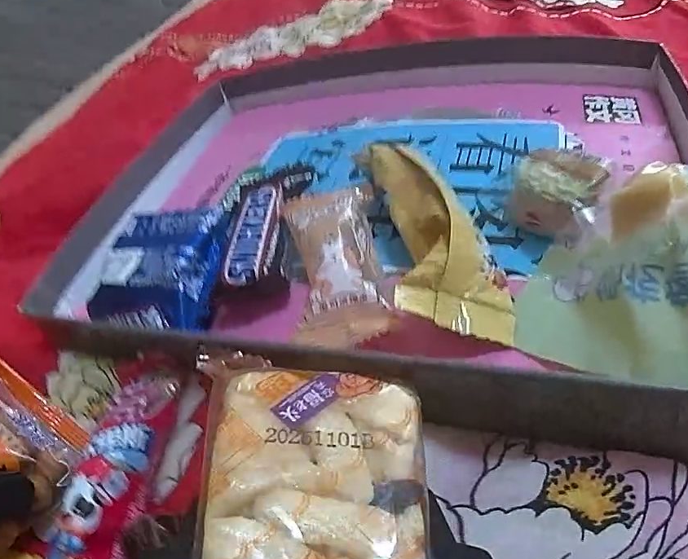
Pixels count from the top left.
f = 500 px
Prompt: How far off is the point at <227, 508> from whoever took this picture?
A. 4.1 centimeters B. 8.6 centimeters
Response: B

Prompt: Compare the depth of the point at <219, 440> and the point at <541, 323>. Which is farther?
A. the point at <541, 323> B. the point at <219, 440>
Response: A

Prompt: Depth reading at the point at <161, 480>?
A. 34.1 centimeters B. 7.4 centimeters C. 73.0 centimeters D. 15.9 centimeters
Response: D

Prompt: Determine whether the point at <584, 279> is located at a distance greater than 30 centimeters from the camera.
A. Yes B. No
Response: B

Prompt: From the camera's point of view, which is nearer: the point at <627, 125> or the point at <368, 81>?
A. the point at <368, 81> B. the point at <627, 125>
Response: B

Prompt: How far apart, point to point, are the point at <584, 279> and the point at <627, 125>?
A. 24.7 centimeters B. 12.7 centimeters
Response: B

